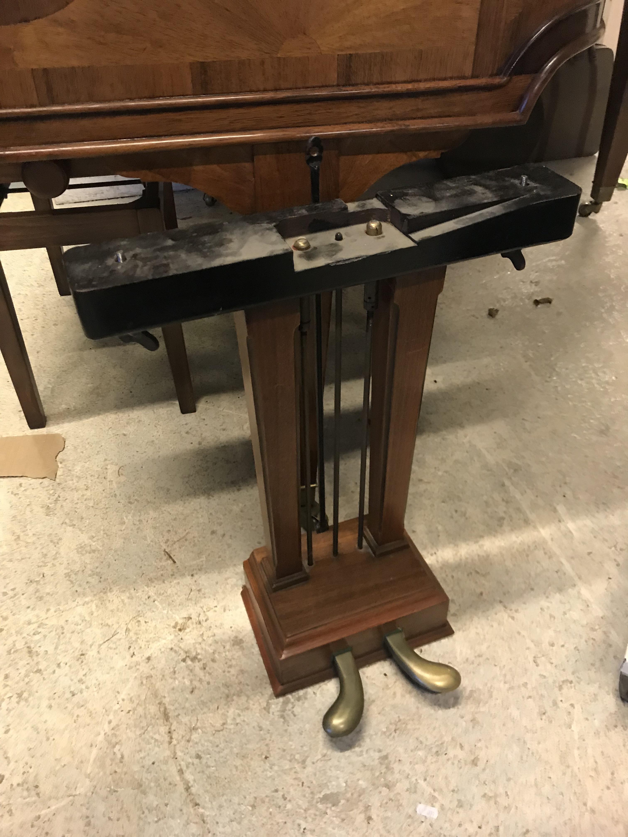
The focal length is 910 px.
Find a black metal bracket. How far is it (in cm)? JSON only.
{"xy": [317, 260], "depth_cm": 101.0}
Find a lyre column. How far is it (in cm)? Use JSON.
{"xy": [275, 430], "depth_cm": 119.3}
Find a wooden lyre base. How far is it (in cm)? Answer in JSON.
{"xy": [341, 608], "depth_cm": 137.0}
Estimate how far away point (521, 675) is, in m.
1.38
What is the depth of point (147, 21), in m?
0.90
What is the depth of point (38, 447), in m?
1.78
